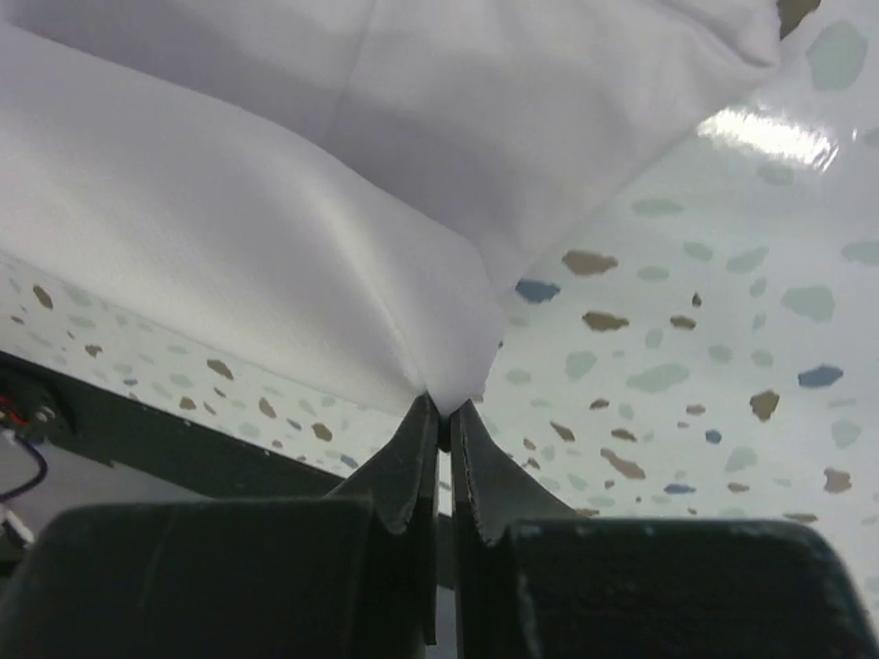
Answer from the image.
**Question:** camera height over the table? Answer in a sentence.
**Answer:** The lens's height over the table is 18.3 centimeters.

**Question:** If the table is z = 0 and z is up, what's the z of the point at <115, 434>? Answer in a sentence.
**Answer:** Relative to the table, the height of the point at <115, 434> is 0.0 centimeters.

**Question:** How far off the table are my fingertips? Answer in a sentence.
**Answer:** To bring its tips level with the table, the hand must descend 9.2 centimeters.

